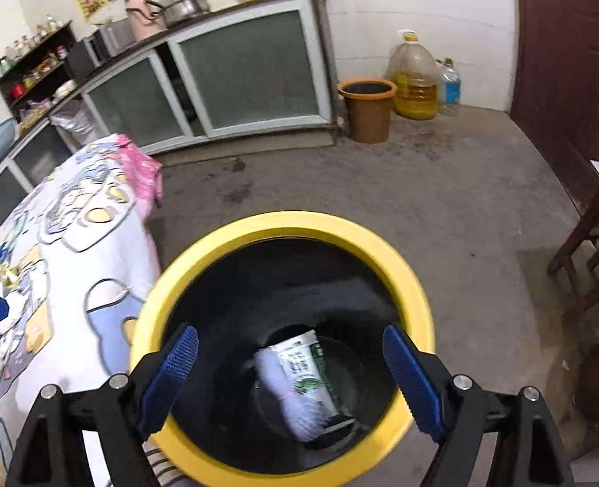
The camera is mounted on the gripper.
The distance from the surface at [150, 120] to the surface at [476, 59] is 1942 millimeters.
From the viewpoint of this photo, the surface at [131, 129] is 1269 millimeters away.
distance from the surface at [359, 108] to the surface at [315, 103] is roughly 195 millimeters
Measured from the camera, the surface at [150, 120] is 1223 millimeters away.
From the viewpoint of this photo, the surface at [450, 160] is 1051 millimeters away.
